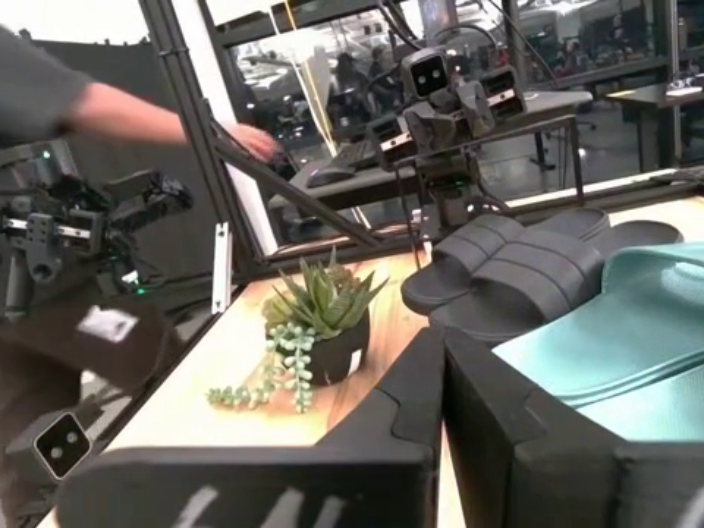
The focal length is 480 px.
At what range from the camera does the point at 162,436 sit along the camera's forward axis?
458mm

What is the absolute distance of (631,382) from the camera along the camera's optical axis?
24.6 centimetres

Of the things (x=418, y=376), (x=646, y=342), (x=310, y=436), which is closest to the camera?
(x=418, y=376)

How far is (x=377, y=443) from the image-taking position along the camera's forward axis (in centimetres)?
5.8

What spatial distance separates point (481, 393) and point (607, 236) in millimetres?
394

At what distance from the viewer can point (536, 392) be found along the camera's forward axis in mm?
70

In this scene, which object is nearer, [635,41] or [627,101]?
[627,101]

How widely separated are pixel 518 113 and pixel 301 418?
42.3 centimetres

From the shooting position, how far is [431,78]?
0.56 meters

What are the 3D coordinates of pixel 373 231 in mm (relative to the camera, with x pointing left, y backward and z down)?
(-43, -905, -62)

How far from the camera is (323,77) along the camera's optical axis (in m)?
3.42

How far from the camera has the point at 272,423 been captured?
0.43 meters

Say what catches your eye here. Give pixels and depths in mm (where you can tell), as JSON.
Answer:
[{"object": "black slides", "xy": [522, 264], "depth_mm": 361}, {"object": "table", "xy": [405, 311]}]

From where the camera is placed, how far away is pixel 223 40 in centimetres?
344.1

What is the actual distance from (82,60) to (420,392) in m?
3.47

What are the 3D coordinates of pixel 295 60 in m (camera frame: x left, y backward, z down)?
(0.389, -3.418, -1.434)

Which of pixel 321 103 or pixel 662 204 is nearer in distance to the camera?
pixel 662 204
